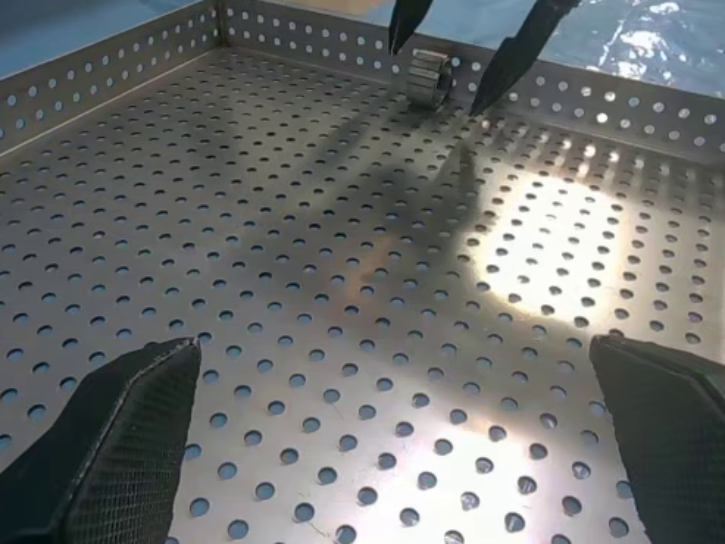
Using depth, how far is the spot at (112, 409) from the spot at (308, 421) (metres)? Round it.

approximately 0.14 metres

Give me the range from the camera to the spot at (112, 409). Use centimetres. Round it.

approximately 7 centimetres

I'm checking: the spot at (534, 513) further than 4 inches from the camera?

yes

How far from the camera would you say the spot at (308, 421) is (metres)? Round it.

approximately 0.20 metres

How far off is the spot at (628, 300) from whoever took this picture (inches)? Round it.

approximately 10 inches

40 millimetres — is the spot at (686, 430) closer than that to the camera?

no

